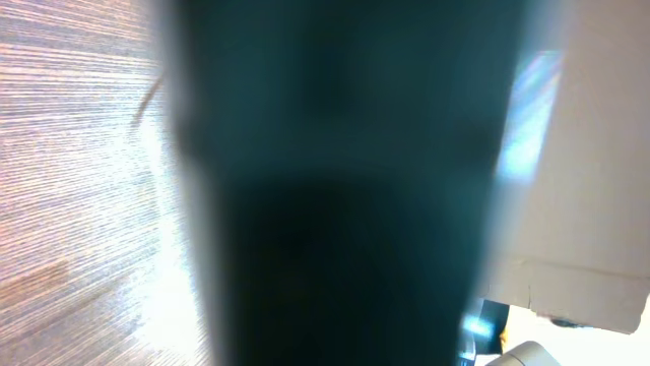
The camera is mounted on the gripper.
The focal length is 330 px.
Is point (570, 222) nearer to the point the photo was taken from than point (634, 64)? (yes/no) No.
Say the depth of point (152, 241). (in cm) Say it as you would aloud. Twenty-nine centimetres.
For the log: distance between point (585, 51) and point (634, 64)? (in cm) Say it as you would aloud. Nine centimetres.
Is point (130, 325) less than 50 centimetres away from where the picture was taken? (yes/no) Yes.
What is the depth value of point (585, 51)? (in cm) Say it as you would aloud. Sixty-five centimetres.
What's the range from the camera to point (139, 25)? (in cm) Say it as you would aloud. Twenty-five centimetres.
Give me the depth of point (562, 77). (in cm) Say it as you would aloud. Sixty-seven centimetres.
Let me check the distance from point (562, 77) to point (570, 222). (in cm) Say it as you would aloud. Thirty-three centimetres.
